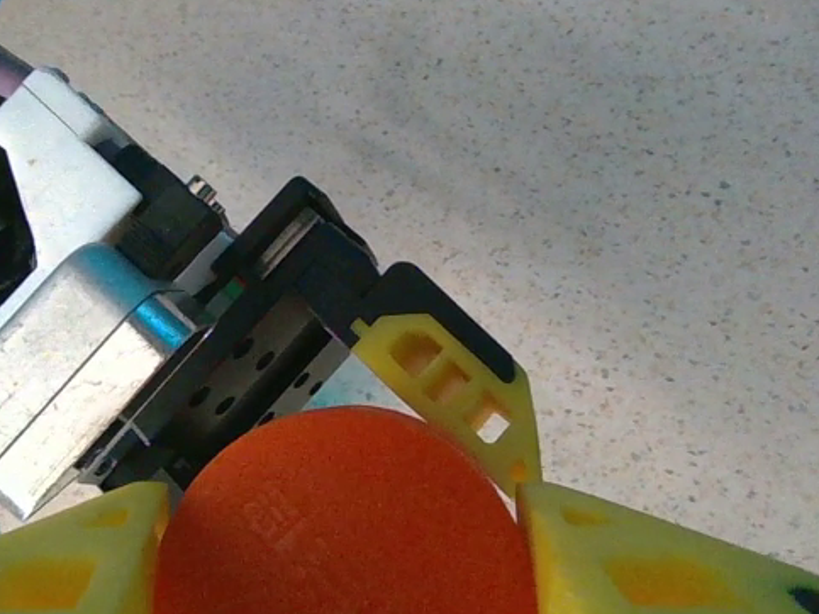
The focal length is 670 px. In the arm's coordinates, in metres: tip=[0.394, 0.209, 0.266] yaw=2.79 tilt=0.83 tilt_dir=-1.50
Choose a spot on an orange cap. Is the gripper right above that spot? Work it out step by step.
Orange cap: at (343, 545)
Spot straight below the gripper: (346, 519)
Error right in the picture ≈ 0.005 m
Error up in the picture ≈ -0.002 m
Picture right, in the arm's axes = (cos(yaw), sin(yaw)) = (cos(2.79), sin(2.79)) = (-0.939, 0.344)
Picture up, in the arm's axes = (-sin(yaw), cos(yaw)) = (-0.344, -0.939)
Move = error right × picture right + error up × picture up = 0.005 × (-0.939, 0.344) + (-0.002) × (-0.344, -0.939) = (-0.004, 0.004) m
Goal = tip + move = (0.394, 0.209) + (-0.004, 0.004) = (0.390, 0.213) m
Distance to move = √((-0.004)² + 0.004²) = 0.006 m
Lined up (within 0.02 m)? 0.006 < 0.02, so yes
